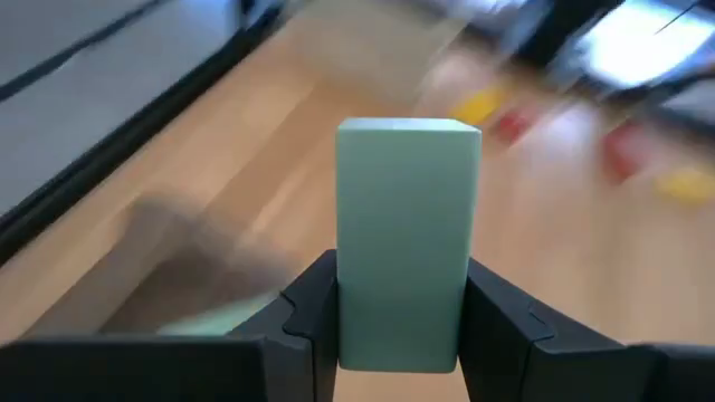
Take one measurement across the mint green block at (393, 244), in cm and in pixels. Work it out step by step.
Physical size ≈ 2.9 cm
Edges: (338, 243), (469, 247)
Apparent size = √((469 − 338)² + (247 − 243)²) = 131 px
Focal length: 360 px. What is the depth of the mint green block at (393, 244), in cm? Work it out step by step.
Depth = focal length × physical size / apparent size = 360 × 2.9 / 131 = 8.0 cm
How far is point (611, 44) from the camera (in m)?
0.561
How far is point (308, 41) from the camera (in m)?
0.477
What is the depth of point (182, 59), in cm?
167.6
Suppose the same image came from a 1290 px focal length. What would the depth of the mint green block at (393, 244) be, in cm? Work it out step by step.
Depth = focal length × physical size / apparent size = 1290 × 2.9 / 131 = 28.6 cm
